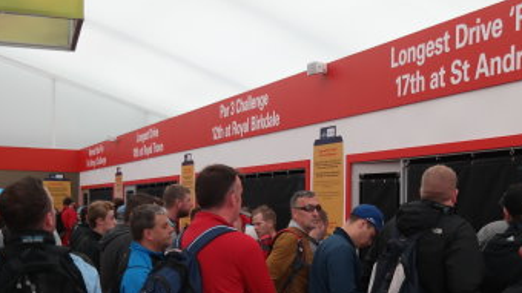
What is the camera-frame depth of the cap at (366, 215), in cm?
460.0
